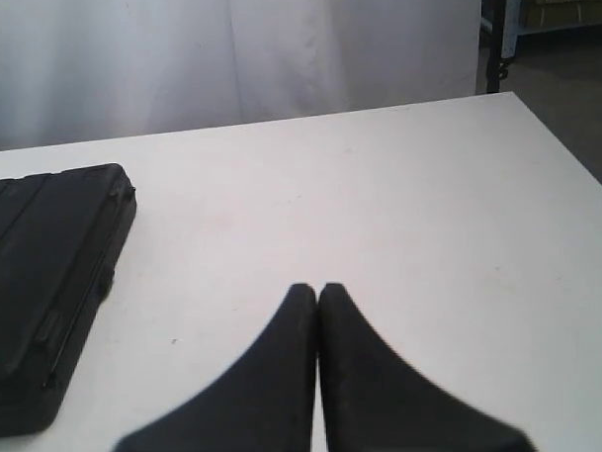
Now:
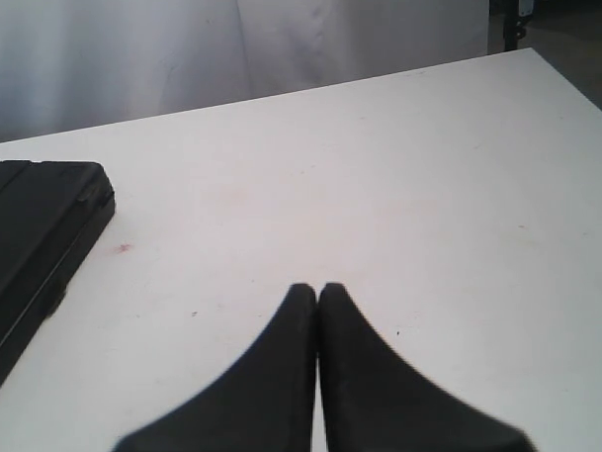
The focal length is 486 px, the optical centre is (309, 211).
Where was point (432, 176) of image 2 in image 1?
[417, 214]
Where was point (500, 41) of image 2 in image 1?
[484, 80]
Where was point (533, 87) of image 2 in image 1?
[516, 131]
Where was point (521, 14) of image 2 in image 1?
[504, 54]
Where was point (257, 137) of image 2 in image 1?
[246, 164]
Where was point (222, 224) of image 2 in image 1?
[207, 251]
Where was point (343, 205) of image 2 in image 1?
[329, 238]
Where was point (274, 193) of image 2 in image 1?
[260, 222]
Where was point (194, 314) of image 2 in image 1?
[174, 344]
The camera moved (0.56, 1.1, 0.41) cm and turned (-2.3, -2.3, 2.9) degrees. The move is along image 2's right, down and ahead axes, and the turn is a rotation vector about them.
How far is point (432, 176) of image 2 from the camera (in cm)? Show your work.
Match in image 1: (417, 214)
Lens distortion: small
With the camera's turn undone = (417, 214) rotated by (2.3, 2.3, -2.9) degrees = (437, 188)
Shift in y = 188 − 176 = 12 px
Pixels from centre = 188 − 211 = -23 px
Depth = (focal length × move down − pixels from centre × move ahead) ÷ shift = (486 × 1.1 − (-23) × 0.41) ÷ 12 = (534.6 − (-9.43)) ÷ 12 = 544.03 ÷ 12 = 45.3 cm
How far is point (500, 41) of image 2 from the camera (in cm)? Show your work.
Match in image 1: (484, 80)
Lens distortion: small
With the camera's turn undone = (484, 80) rotated by (2.3, 2.3, -2.9) degrees = (501, 47)
Shift in y = 47 − 41 = 6 px, too small to triangulate
Depth by eye ≈ 93.5 cm
